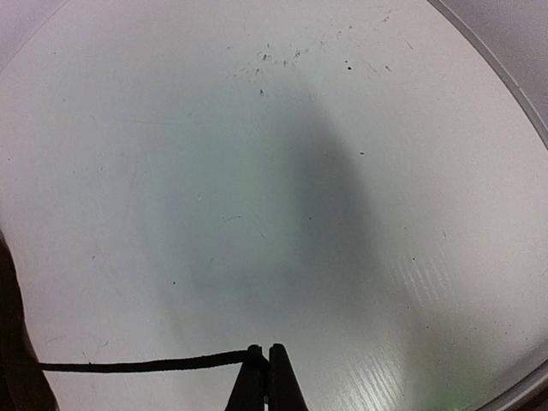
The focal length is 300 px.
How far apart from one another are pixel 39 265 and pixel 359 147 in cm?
32.0

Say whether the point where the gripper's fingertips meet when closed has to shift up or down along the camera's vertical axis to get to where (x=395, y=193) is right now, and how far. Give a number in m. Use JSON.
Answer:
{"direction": "up", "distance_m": 0.059}

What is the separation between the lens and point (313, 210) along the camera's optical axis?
0.608 feet

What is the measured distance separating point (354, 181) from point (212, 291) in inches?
4.66

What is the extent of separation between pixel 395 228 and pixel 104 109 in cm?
27.9

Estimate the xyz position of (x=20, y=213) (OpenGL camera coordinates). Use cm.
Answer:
(-29.2, -0.9, -26.5)

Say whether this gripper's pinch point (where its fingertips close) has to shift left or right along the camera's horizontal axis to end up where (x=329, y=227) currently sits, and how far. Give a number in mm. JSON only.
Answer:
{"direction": "right", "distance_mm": 36}

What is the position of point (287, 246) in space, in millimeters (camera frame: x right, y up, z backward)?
(12, -26, -185)

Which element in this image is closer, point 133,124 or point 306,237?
point 306,237

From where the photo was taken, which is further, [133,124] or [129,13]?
[129,13]

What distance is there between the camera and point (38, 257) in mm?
243

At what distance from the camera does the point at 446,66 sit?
18.0 centimetres

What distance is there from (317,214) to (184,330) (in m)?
0.122

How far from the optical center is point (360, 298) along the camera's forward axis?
16.8cm

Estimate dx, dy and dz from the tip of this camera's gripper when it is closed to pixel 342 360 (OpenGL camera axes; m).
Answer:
(0.045, -0.045, -0.069)

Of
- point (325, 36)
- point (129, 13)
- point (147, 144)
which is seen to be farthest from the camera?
point (129, 13)

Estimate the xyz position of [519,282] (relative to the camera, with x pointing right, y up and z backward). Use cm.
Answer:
(16.7, -5.1, -14.2)

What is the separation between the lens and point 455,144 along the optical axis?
169 mm

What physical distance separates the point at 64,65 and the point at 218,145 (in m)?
0.288

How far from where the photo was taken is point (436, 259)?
16.1cm

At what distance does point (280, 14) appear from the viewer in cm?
22.4

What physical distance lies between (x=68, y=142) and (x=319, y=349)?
305 millimetres

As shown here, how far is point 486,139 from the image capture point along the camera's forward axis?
0.538 ft

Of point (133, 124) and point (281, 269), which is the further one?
point (133, 124)

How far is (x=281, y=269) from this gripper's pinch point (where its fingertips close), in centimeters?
9.0

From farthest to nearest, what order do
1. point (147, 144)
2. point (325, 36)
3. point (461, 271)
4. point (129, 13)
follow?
point (129, 13), point (147, 144), point (325, 36), point (461, 271)

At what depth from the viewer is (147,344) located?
0.195 metres
